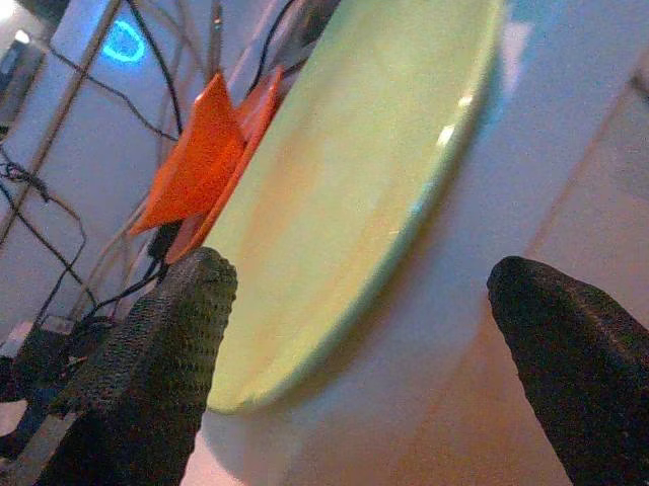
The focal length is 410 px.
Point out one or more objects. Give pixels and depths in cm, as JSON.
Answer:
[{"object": "plate", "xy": [346, 203], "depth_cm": 15.4}]

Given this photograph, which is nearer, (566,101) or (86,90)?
(566,101)

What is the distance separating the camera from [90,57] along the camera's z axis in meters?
0.503

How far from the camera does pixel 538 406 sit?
0.276 feet

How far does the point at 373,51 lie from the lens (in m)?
0.208

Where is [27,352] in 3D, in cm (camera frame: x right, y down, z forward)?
(-37.5, 13.6, 50.4)

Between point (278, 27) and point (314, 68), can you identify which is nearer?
point (314, 68)

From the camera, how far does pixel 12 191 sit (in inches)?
19.97

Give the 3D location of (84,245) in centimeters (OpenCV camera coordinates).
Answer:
(-34.0, 0.2, 56.5)

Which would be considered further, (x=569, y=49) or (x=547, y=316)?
(x=569, y=49)

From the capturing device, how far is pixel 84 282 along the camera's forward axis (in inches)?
22.72

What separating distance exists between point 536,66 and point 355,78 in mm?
116

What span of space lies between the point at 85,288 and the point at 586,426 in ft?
2.113

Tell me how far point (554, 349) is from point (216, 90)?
35.6 cm

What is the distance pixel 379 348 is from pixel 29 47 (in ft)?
1.839

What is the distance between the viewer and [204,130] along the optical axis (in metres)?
0.358

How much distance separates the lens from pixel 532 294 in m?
0.085

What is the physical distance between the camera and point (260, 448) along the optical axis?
132 millimetres
